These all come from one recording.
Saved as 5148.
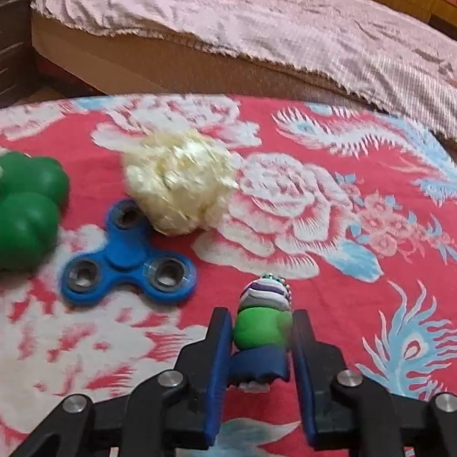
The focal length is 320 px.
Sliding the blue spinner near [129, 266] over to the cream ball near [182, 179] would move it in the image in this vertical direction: up.
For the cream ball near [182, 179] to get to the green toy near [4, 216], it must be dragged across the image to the left.
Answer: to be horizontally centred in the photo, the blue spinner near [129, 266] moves right.
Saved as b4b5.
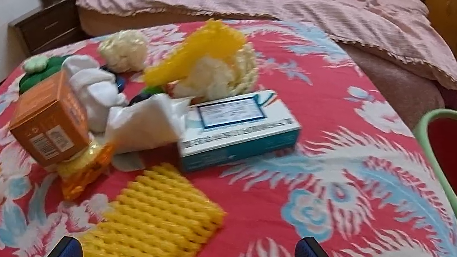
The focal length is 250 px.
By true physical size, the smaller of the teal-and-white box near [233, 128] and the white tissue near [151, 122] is the white tissue.
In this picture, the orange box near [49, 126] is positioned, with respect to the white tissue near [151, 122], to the left.
